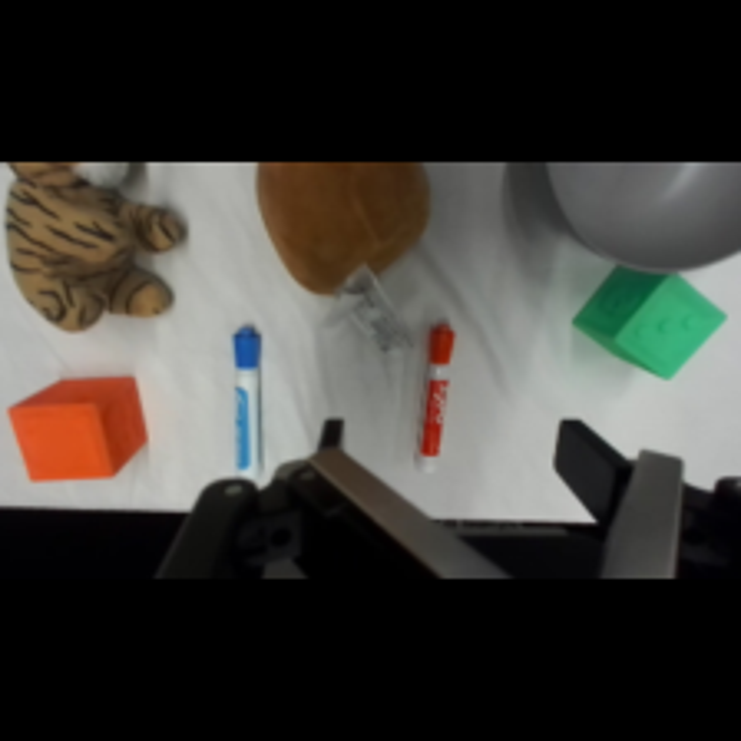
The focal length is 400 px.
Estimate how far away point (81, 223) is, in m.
0.227
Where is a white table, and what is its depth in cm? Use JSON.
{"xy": [200, 332], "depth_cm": 29.9}
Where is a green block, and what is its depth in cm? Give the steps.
Pixel: (650, 319)
Edges: (606, 283), (690, 352)
Apparent size = sqrt((690 - 606)^2 + (352 - 283)^2) = 109 px
True size: about 7.2 cm
Depth = focal length * true size / apparent size = 400 * 7.2 / 109 = 26.4 cm
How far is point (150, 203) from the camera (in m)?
0.267
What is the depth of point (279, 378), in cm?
31.5
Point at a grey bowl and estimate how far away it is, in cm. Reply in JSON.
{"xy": [636, 206], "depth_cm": 26.9}
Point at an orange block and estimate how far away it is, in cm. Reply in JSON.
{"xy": [77, 428], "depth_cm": 26.5}
